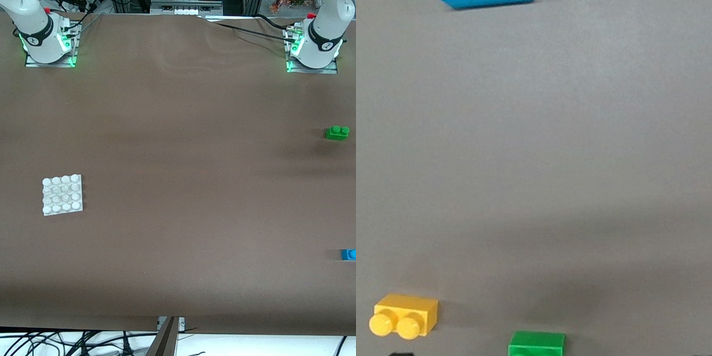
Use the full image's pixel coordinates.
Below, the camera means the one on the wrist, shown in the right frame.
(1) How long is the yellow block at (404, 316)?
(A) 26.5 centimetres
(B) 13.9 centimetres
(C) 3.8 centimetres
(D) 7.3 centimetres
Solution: D
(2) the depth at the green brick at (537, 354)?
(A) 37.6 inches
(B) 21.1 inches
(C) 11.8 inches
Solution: B
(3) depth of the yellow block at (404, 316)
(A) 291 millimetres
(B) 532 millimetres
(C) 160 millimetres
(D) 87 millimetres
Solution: B
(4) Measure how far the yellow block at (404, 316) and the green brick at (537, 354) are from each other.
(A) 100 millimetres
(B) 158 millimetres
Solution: B
